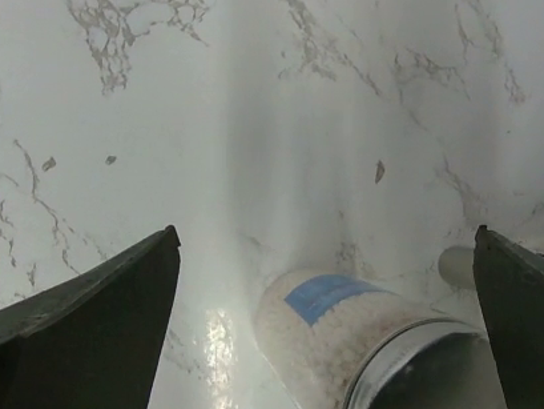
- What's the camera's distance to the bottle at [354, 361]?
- About 0.151 meters
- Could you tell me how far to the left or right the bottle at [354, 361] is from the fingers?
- Right by 0.008 meters
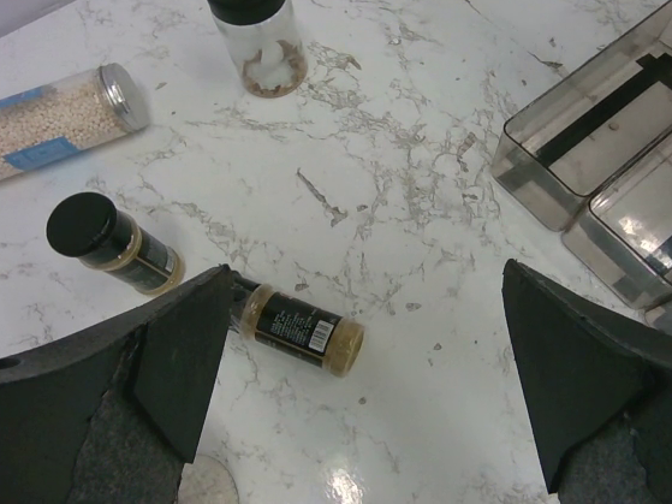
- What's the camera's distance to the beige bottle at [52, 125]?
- About 0.382 meters
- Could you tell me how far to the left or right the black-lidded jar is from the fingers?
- Left by 0.088 meters
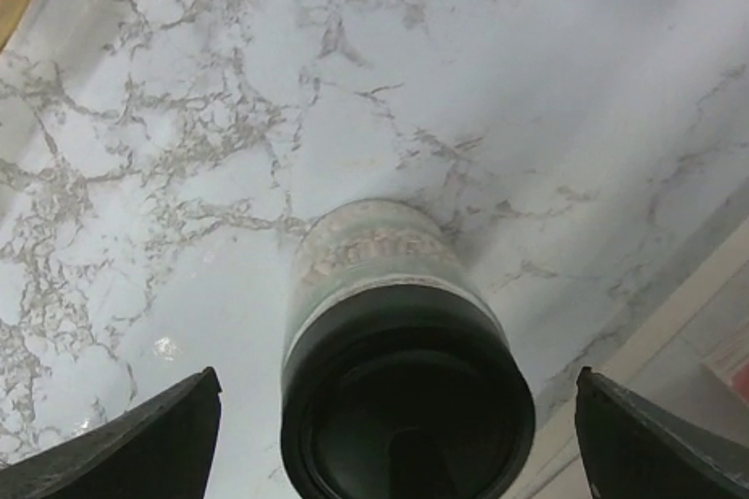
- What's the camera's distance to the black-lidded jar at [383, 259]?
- About 0.179 meters
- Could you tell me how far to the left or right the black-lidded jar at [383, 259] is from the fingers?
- Left by 0.004 meters
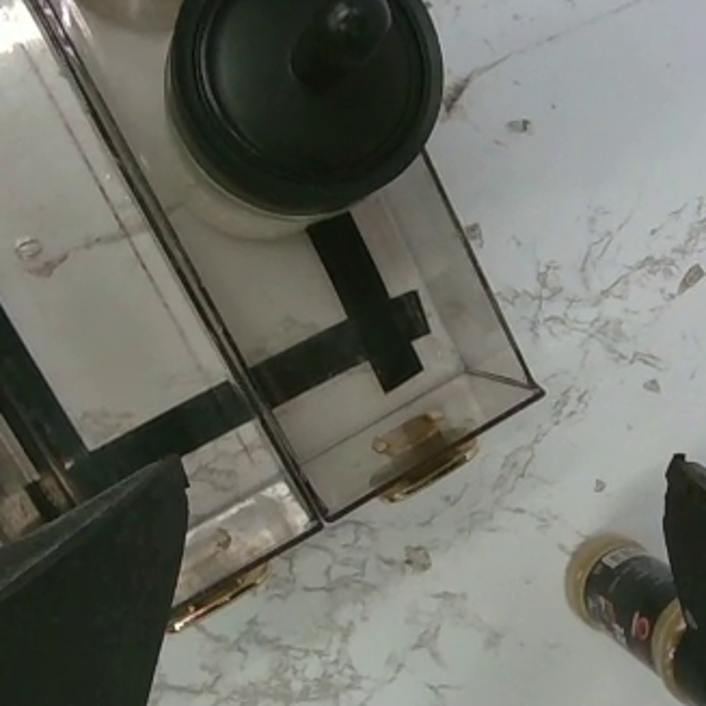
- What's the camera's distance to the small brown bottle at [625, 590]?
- About 0.315 meters
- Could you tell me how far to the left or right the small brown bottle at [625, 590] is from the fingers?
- Right by 0.074 meters
